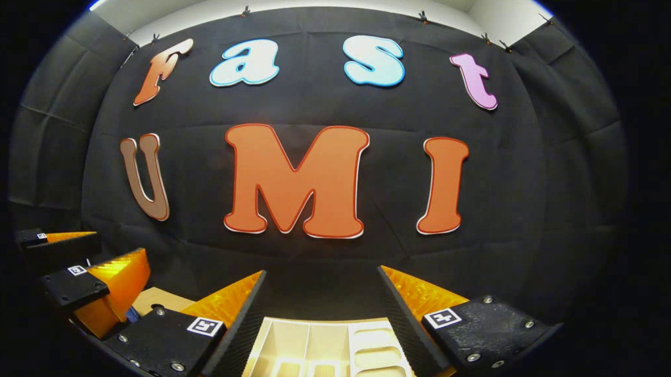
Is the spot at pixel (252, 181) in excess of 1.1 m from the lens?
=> no
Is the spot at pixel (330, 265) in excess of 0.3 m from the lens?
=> yes
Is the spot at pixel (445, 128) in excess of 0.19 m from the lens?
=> yes
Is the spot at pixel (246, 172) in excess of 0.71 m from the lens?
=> no
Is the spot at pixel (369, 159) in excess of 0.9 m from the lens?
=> no
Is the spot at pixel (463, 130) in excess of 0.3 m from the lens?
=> yes
